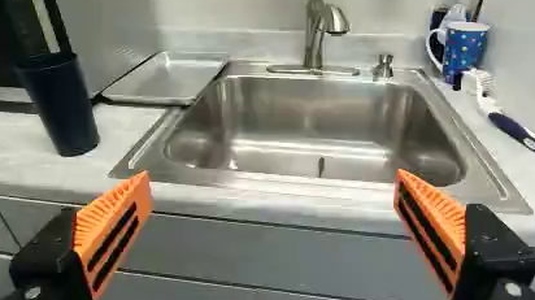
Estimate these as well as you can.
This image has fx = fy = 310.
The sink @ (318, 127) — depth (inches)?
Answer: It's about 34.6 in away.
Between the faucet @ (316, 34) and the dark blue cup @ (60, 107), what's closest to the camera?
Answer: The dark blue cup sits closer.
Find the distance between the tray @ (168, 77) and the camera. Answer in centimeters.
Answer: The depth is 83.8 cm.
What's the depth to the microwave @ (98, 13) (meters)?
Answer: Looks like 0.677 m.
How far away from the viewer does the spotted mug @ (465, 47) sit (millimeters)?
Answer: The camera is 729 mm from the spotted mug @ (465, 47).
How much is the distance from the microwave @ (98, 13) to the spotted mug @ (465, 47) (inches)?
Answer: It comes to 33.4 in.
